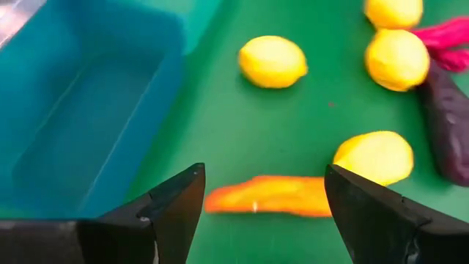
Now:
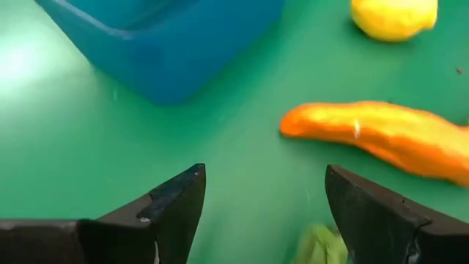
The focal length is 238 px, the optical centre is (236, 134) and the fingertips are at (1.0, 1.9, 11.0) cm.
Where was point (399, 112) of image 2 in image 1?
[280, 183]
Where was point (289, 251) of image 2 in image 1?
out of view
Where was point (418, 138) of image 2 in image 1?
[295, 203]
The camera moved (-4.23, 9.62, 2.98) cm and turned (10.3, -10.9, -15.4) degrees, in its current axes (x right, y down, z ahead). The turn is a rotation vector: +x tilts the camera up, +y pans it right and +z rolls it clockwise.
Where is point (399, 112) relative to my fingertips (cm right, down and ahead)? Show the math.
Match in image 1: (280, 183)
Lens distortion: small
Without the rotation = (280, 183) rotated by (-10.3, 10.9, 15.4) degrees = (310, 251)
Disparity in y = 251 − 112 = 139 px
Pixels from centre = 251 − 134 = 117 px
Depth = (focal length × move down − pixels from centre × move ahead) / disparity = (238 × 9.62 − 117 × 2.98) / 139 = (2289.56 − 348.66) / 139 = 1940.9 / 139 = 14.0 cm
Right of the camera = (x − centre x) × depth / focal length = (399 − 236) × 14.0 / 238 = 9.6 cm
Down from the camera = (y − centre y) × depth / focal length = (112 − 134) × 14.0 / 238 = -1.3 cm
Offset = (right, down, depth) − fingertips = (9.6, -1.3, 14.0) − (1.0, 1.9, 11.0) = (8.6, -3.2, 3.0) cm
Is that point where the fingertips would close? no
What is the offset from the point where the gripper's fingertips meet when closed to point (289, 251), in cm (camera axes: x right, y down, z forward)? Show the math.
Match in image 1: out of view, so can't triangulate
Depth ≈ 12.9 cm
Right of the camera = (x − centre x) × depth / focal length = (289 − 236) × 12.9 / 238 = 2.9 cm
Down from the camera = (y − centre y) × depth / focal length = (251 − 134) × 12.9 / 238 = 6.3 cm
Offset = (right, down, depth) − fingertips = (2.9, 6.3, 12.9) − (1.0, 1.9, 11.0) = (1.9, 4.4, 1.9) cm
Is that point where the fingertips would close? no
